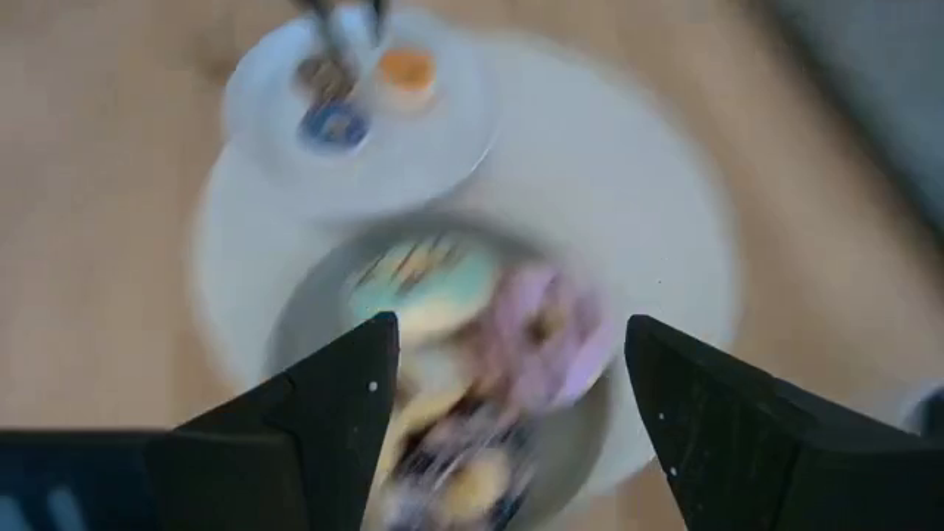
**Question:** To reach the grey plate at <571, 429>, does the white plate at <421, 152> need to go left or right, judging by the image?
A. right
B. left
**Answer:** A

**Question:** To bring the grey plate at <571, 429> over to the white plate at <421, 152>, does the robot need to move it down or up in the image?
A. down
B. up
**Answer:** B

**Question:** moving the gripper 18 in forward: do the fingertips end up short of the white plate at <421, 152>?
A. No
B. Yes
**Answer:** A

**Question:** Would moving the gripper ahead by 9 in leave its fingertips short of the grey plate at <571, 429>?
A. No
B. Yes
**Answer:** A

